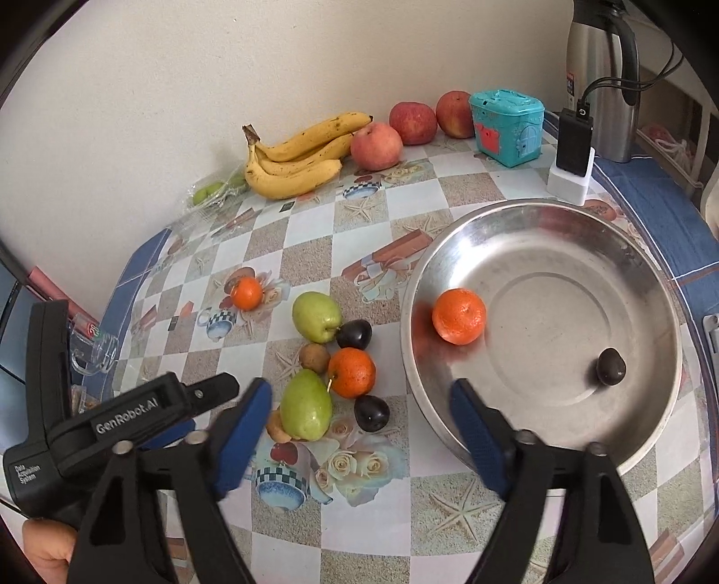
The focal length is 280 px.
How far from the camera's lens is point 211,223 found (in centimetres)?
46.3

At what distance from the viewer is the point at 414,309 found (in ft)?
0.631

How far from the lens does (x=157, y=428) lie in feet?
0.299

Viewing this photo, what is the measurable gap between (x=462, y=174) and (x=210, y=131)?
18.69 inches

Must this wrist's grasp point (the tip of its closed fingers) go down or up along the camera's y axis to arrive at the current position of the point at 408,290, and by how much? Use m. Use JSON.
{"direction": "up", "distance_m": 0.050}

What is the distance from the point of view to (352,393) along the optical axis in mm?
184

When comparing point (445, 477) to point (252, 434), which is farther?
point (445, 477)

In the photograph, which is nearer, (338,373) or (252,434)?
(252,434)

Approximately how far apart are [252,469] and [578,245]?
1.155 ft

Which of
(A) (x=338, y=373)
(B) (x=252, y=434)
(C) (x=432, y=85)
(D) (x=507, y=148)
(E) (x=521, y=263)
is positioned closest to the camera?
(B) (x=252, y=434)

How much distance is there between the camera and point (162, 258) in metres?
0.483

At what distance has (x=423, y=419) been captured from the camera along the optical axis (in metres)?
0.179

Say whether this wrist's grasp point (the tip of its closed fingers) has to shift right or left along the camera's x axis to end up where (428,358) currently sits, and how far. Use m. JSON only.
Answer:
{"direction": "right", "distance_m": 0.047}

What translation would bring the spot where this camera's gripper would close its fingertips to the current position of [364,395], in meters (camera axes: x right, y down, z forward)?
(0.003, 0.023, 0.055)

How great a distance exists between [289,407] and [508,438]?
14.9 centimetres

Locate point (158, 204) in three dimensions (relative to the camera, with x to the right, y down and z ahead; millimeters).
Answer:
(-506, -267, 528)

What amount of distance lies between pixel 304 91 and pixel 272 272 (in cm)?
33.4

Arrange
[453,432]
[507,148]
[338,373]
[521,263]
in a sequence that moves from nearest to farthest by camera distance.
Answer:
[453,432], [338,373], [521,263], [507,148]

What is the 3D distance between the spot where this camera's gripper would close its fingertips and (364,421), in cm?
6.0

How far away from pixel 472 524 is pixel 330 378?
5.74 inches

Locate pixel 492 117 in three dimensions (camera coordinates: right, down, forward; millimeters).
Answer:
(154, -220, 232)

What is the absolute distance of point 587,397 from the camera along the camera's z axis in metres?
0.139

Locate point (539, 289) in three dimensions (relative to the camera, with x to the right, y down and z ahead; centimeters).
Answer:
(15.1, -1.7, 19.4)

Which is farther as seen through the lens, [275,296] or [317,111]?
[317,111]

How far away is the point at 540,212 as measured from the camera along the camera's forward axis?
0.652 ft

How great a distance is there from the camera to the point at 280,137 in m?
0.430

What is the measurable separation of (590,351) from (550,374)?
0.138 ft
